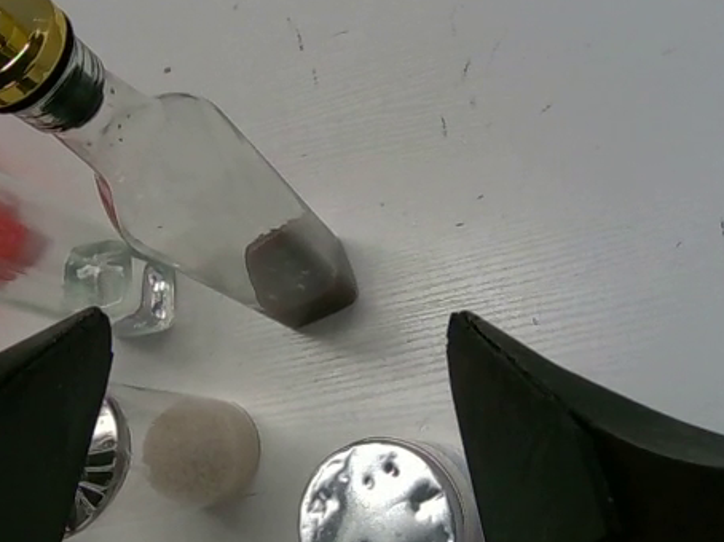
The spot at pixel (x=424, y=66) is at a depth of 16.8 in.
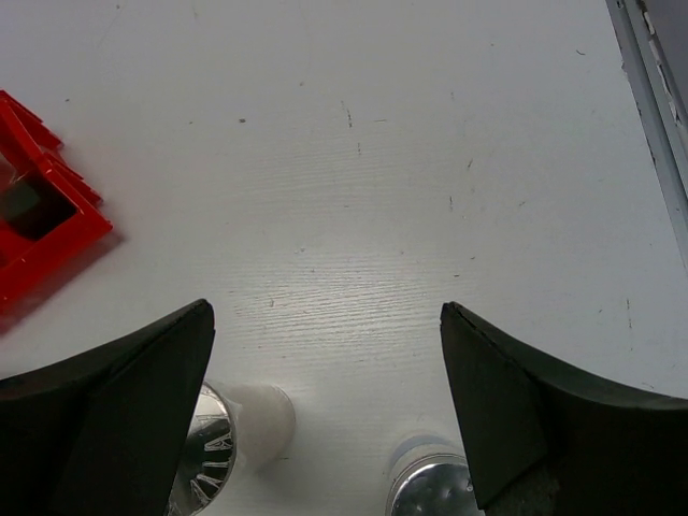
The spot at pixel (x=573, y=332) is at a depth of 13.6 in.
